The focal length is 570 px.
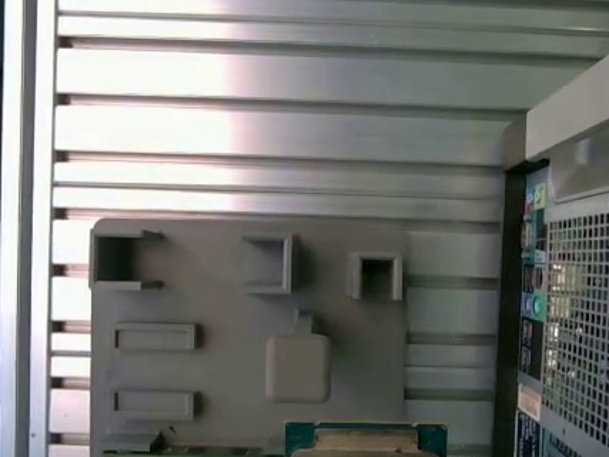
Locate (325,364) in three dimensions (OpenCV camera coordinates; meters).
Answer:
(0.010, 0.061, 0.249)

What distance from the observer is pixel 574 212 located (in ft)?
0.993

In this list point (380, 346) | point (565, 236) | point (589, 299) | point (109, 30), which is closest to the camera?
point (589, 299)

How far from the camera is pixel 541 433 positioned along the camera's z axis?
1.203 feet

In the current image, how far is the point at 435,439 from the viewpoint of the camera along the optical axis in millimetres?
159

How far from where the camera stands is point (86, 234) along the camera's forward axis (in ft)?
1.327

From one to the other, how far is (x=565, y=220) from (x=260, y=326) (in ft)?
0.678

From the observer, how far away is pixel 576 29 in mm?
399

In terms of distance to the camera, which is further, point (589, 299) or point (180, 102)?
point (180, 102)

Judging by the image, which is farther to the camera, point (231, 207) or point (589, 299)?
point (231, 207)

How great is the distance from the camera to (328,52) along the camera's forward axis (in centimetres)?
40.5

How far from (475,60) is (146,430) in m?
0.345

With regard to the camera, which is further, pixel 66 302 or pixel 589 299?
pixel 66 302

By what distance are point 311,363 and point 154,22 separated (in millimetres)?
282

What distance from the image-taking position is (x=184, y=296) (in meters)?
0.393

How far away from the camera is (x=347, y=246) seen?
392 mm

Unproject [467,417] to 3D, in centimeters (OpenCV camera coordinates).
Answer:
(11.6, 13.5, 38.8)

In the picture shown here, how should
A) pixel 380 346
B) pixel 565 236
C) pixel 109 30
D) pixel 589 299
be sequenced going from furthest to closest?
1. pixel 109 30
2. pixel 380 346
3. pixel 565 236
4. pixel 589 299

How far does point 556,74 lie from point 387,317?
8.20 inches

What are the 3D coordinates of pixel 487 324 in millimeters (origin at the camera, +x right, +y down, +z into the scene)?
(129, 68, 391)

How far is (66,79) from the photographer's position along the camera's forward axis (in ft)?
1.350

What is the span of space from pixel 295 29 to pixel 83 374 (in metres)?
0.285

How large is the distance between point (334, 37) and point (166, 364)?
0.838 ft
